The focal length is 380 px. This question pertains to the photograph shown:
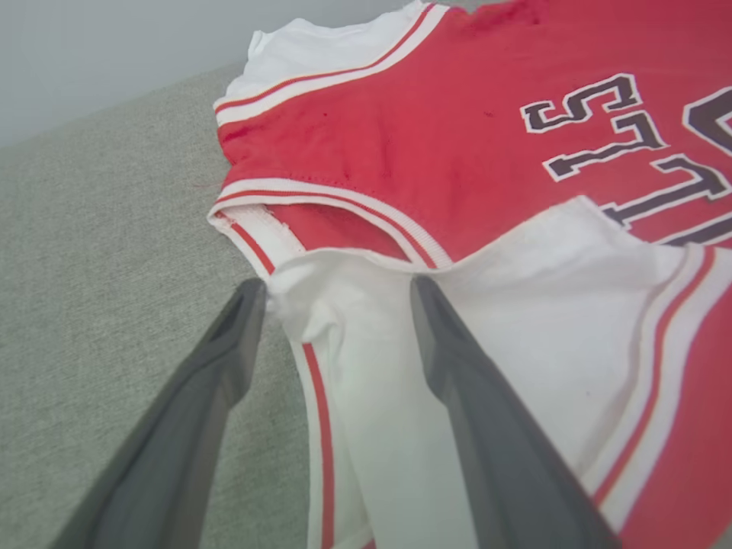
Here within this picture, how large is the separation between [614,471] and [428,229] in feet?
0.340

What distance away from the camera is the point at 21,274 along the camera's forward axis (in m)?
0.181

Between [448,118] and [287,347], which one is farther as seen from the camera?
[448,118]

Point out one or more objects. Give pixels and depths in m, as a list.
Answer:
- white sleeve (552, 304): 0.132 m

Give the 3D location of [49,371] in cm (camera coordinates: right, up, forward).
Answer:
(-13.5, -4.2, 15.2)

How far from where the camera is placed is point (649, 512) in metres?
0.106

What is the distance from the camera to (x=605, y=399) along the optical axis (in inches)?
4.75

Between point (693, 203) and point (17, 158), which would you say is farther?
point (17, 158)

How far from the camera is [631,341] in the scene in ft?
0.413

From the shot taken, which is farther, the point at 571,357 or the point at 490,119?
the point at 490,119

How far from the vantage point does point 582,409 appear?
0.121 meters

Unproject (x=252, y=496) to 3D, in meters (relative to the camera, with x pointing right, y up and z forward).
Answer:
(-0.038, -0.074, 0.124)

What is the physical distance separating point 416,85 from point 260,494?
0.695 feet

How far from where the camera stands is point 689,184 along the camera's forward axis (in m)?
0.163

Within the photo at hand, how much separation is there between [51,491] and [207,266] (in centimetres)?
10.2

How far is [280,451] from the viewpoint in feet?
0.426

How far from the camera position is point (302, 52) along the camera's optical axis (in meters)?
0.260

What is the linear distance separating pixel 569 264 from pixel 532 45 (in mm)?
169
